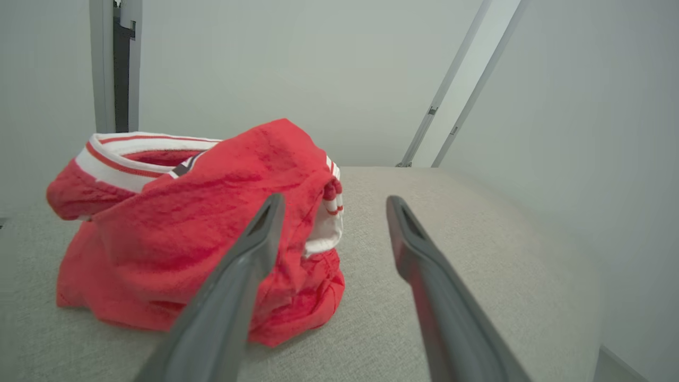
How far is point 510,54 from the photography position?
825 mm

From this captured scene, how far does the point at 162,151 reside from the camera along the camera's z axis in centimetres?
15.9

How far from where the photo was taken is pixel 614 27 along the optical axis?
23.68 inches

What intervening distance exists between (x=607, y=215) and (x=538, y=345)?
616mm

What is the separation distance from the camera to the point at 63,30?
0.40 meters

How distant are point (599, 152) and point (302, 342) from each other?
0.89 metres

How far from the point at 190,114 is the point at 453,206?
0.62 meters

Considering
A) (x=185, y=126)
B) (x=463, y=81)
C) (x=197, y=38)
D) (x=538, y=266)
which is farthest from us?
(x=463, y=81)

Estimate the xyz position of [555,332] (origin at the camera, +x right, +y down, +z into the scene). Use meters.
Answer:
(0.280, 0.184, 0.318)

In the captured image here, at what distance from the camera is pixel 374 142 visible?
1.05 meters

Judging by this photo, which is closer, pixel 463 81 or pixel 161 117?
pixel 161 117

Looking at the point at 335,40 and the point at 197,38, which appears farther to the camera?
the point at 335,40

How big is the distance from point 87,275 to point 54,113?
50.2 cm

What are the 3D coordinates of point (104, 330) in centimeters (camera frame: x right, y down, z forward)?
(-16.2, 9.9, 17.3)

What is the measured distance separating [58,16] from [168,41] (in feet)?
0.54

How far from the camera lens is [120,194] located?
14.3 cm

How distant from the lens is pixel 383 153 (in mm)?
1126

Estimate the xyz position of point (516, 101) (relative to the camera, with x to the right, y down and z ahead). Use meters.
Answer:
(0.578, -0.284, 0.819)

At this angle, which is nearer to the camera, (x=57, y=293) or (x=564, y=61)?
(x=57, y=293)

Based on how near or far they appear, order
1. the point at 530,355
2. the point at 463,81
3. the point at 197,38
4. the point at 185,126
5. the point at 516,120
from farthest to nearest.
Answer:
the point at 463,81 → the point at 516,120 → the point at 185,126 → the point at 197,38 → the point at 530,355

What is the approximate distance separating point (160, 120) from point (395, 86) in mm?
732

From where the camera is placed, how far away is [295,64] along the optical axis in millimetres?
676

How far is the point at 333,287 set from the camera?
0.704ft
